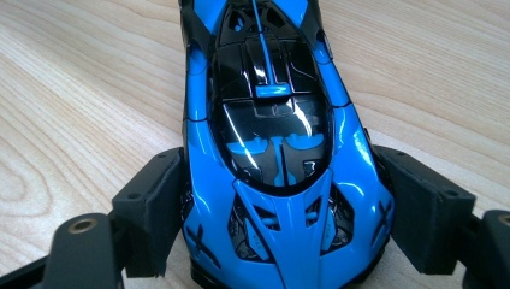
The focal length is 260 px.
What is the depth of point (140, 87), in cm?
13.6
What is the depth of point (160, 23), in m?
0.162
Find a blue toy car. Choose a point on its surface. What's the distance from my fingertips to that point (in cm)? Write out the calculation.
Where the fingertips would meet: pixel (275, 159), depth ≈ 11.2 cm
Blue toy car: pixel (288, 210), depth ≈ 7.0 cm
Forward = object depth − fingertip depth = 7.0 − 11.2 = -4.2 cm
Right of the fingertips ≈ 0.0 cm
Down from the fingertips ≈ 1.1 cm
Straight-line distance = √(forward² + right² + down²) = √((-4.2)² + 0.0² + 1.1²) = 4.3 cm
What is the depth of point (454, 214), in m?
0.061
